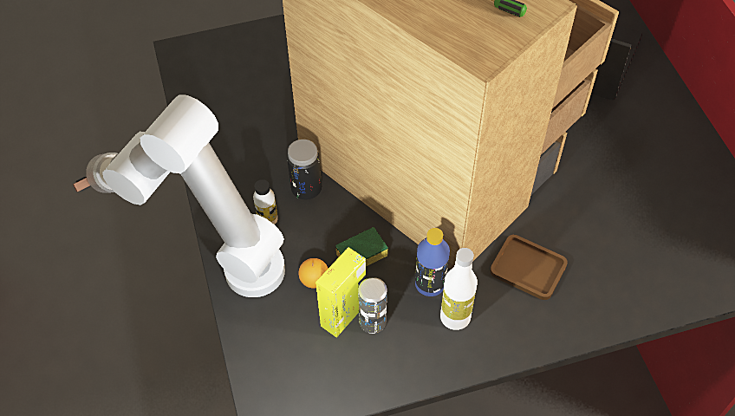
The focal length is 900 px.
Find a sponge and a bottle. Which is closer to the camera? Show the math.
Sponge: at (365, 246), depth ≈ 183.5 cm
Bottle: at (458, 292), depth ≈ 164.7 cm
Depths: 164.7 < 183.5
Closer: bottle
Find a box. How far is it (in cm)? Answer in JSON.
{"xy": [341, 291], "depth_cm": 164.0}
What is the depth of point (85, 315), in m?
2.833
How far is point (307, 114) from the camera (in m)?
1.864
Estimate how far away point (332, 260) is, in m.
1.856
